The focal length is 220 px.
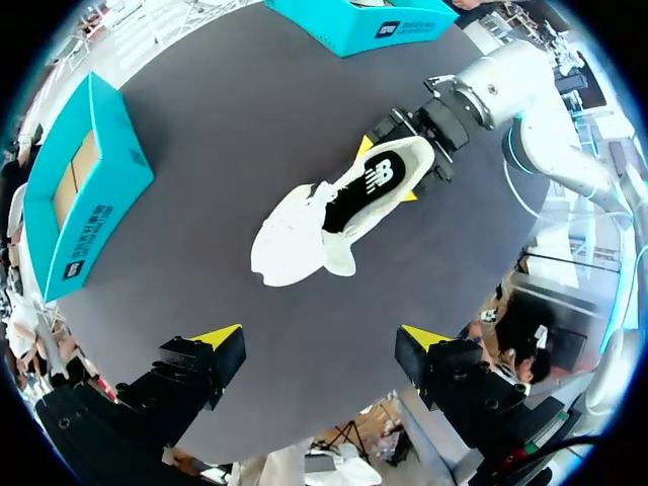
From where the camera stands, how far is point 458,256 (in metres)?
0.380

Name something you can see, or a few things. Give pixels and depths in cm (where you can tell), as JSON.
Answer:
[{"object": "shoe", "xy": [304, 228]}, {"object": "dark insole", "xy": [373, 179], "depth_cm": 29.6}]

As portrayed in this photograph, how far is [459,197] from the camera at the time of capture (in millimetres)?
367

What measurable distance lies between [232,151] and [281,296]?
0.805ft

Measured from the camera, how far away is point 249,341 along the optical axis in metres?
0.330

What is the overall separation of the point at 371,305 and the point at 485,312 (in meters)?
1.697

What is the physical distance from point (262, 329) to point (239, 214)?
0.192 metres

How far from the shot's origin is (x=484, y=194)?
0.379m

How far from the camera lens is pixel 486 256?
0.397 m

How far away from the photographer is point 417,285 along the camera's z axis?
0.369 meters

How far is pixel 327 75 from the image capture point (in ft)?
0.982

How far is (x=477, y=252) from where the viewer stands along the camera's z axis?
39.0cm

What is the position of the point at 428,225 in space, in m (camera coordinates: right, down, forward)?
(0.197, -0.042, 0.360)

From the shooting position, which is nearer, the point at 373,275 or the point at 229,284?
the point at 229,284

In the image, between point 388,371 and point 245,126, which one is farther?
point 388,371

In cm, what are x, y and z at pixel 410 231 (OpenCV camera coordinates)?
(15.6, -2.9, 35.5)

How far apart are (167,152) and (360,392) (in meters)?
0.601

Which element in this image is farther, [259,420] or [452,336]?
[452,336]
